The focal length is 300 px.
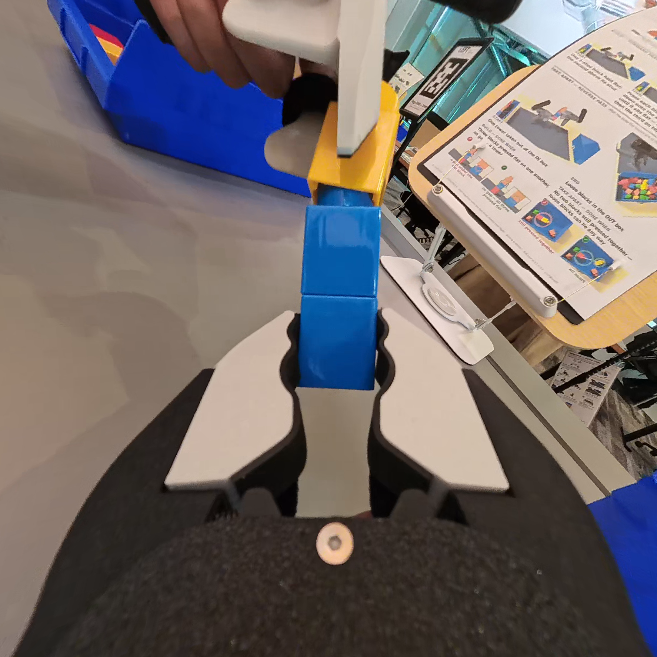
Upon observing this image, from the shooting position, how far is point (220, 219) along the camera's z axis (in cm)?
31.4

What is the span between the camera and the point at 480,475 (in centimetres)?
6.1

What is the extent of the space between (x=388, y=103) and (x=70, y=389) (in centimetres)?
19.6

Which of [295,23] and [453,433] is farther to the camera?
[295,23]

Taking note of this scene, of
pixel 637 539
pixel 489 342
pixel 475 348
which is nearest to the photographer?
pixel 637 539

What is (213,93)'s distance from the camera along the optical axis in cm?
30.0

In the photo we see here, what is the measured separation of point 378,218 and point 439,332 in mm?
343

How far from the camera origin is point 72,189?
23.1cm

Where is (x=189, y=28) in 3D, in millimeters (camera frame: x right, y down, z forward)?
(-70, -152, 159)

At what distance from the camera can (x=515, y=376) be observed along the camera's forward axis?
50.2 centimetres

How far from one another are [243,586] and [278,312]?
0.234 metres

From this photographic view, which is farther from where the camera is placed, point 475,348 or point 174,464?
point 475,348

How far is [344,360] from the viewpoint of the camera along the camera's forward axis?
0.394ft

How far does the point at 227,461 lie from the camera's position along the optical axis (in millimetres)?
66

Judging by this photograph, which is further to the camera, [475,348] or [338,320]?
[475,348]

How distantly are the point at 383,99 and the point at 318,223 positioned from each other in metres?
0.060

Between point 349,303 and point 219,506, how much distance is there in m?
0.082

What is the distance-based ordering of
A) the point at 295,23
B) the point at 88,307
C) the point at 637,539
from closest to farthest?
the point at 295,23
the point at 88,307
the point at 637,539

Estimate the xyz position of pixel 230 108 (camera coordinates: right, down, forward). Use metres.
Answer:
(-0.100, -0.227, 0.320)

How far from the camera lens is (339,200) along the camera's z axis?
0.412 ft

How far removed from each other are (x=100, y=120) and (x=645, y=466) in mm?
4892

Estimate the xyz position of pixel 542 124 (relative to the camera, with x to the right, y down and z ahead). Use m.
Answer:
(0.272, -0.257, 0.375)

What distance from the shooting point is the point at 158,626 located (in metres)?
0.040
